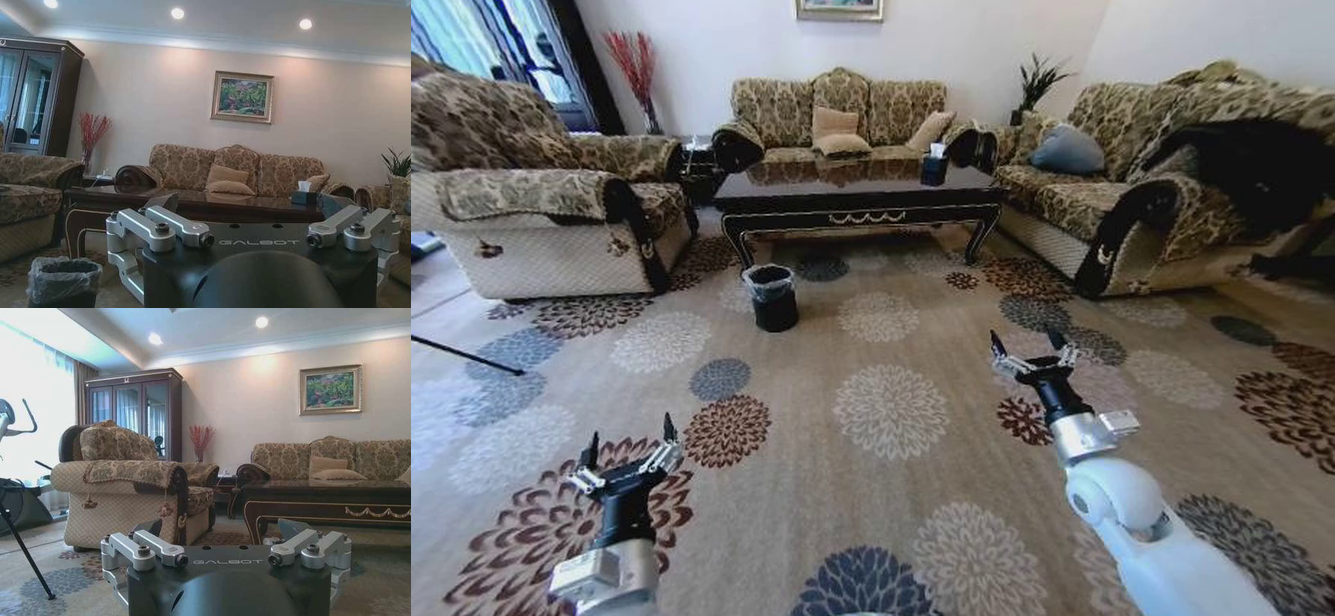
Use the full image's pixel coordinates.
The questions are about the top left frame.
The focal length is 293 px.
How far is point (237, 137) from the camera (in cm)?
378.2
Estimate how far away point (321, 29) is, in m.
3.597
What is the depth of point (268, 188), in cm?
332.1
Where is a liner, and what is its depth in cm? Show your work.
Position in the image: (63, 278)
Edges: (28, 280), (99, 280)
Size in the image = 99 - 28 = 71 px
Real size ≈ 23.6 cm
Distance = focal length × real size / size in the image = 293 × 23.6 / 71 = 97.4 cm
